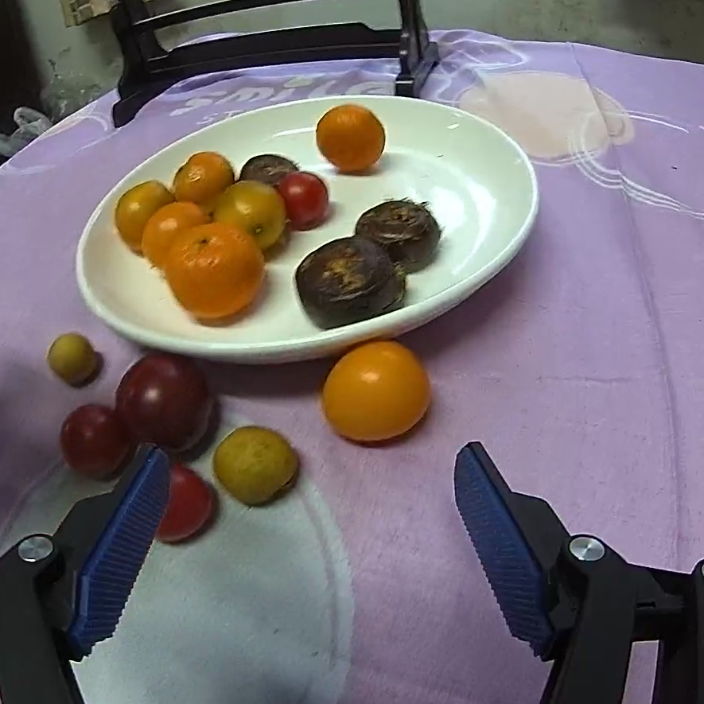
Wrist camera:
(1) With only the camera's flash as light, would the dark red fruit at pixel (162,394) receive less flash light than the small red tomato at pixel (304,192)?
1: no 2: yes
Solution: 1
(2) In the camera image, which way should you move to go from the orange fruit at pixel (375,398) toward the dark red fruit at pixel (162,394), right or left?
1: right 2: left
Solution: 2
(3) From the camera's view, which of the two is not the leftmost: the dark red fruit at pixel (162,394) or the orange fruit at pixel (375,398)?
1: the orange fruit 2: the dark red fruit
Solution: 1
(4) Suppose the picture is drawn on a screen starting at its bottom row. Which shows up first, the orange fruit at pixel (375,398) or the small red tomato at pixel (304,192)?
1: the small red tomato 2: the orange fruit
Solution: 2
